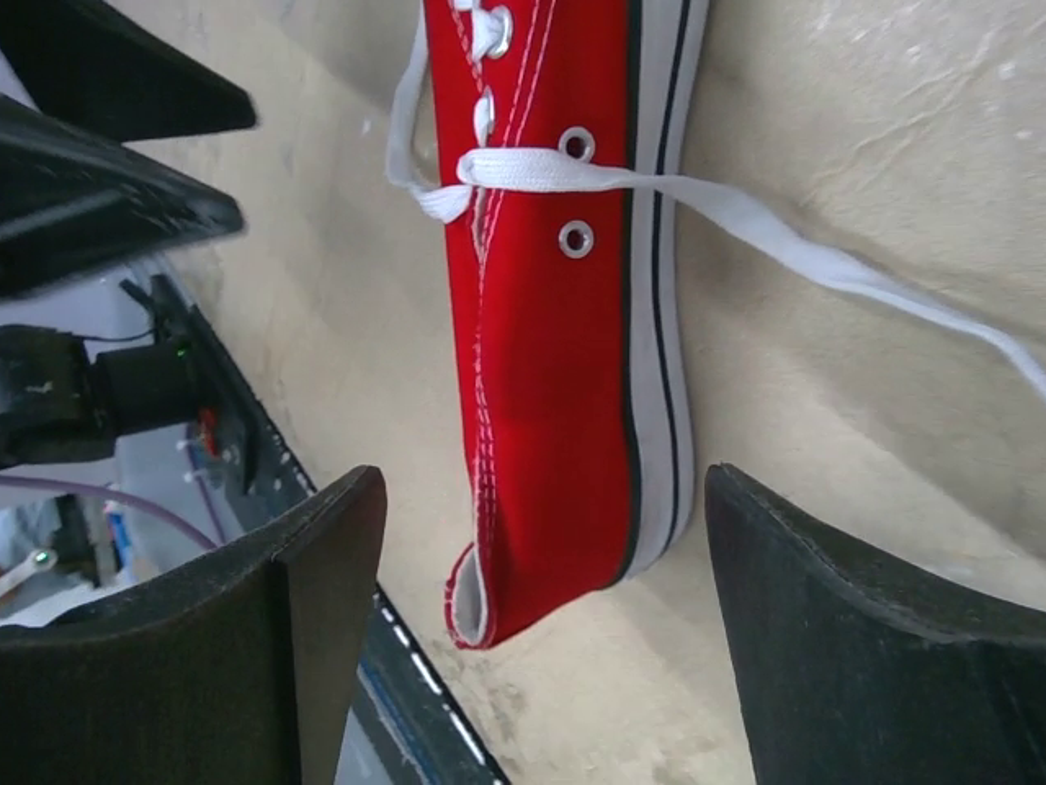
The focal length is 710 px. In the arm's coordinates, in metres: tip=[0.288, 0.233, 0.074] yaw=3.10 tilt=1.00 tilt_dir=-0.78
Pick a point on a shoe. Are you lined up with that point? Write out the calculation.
Shoe: pixel (559, 74)
Spot straight below the gripper: (724, 416)
Offset right in the image ≈ -0.015 m
Offset up in the image ≈ 0.081 m
Image right, in the arm's axes = (cos(yaw), sin(yaw)) = (cos(3.10), sin(3.10)) = (-0.999, 0.042)
Image up, in the arm's axes = (-sin(yaw), cos(yaw)) = (-0.042, -0.999)
Move = offset right × image right + offset up × image up = -0.015 × (-0.999, 0.042) + 0.081 × (-0.042, -0.999) = (0.012, -0.082) m
New position = tip + move = (0.288, 0.233) + (0.012, -0.082) = (0.300, 0.151) m
Distance to move = √(0.012² + (-0.082)²) = 0.083 m
Lined up (within 0.02 m)? 0.083 ≥ 0.02, so no
